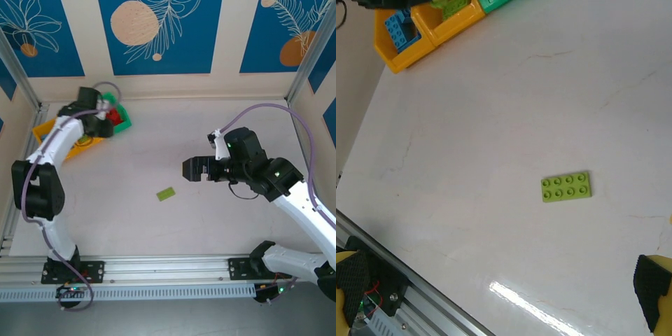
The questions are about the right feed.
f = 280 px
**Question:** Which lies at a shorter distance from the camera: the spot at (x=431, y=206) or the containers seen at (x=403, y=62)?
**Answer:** the spot at (x=431, y=206)

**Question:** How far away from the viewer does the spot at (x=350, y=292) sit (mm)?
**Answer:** 84 millimetres

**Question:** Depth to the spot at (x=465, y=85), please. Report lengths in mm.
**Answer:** 511 millimetres

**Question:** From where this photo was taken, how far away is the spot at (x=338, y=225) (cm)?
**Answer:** 61.2 centimetres

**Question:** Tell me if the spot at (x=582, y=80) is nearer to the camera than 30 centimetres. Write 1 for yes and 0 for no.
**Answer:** 0

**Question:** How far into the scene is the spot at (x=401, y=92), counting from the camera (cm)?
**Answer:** 60.7 centimetres

